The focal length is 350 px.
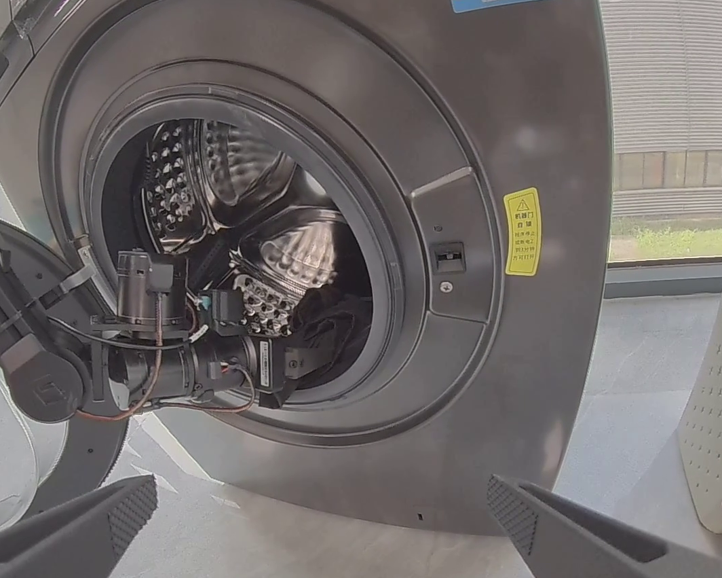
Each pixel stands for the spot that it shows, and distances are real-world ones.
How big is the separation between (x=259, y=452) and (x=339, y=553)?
22.1cm

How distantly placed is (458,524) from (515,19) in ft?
1.794

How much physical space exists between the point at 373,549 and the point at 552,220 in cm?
53.5

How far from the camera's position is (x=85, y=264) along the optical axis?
341 mm

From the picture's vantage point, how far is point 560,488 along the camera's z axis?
0.486m

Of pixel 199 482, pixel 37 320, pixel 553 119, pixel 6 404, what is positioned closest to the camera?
pixel 553 119

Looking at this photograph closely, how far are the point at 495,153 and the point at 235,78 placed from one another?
0.161 meters

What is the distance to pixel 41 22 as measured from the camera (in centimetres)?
17.0

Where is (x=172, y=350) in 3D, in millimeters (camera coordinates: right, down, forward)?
(-147, 48, 249)

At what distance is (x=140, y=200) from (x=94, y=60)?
17.9cm

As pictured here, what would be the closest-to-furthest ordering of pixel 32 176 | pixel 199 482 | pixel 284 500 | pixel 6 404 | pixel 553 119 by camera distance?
pixel 553 119 → pixel 6 404 → pixel 32 176 → pixel 284 500 → pixel 199 482

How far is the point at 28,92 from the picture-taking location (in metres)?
0.214

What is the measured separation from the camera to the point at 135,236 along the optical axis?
0.356 m

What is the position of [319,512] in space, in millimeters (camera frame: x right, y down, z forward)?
(-64, 388, 544)

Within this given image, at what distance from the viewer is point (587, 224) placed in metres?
0.188

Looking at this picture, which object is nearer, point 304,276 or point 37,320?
point 37,320

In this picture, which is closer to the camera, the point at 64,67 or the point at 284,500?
the point at 64,67

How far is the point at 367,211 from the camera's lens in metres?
0.224

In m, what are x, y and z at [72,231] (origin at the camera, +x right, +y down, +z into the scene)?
(-0.319, -0.069, 0.314)

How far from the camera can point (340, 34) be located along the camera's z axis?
6.48 inches

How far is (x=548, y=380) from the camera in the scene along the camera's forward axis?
0.843 ft

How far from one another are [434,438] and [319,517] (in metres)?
0.350
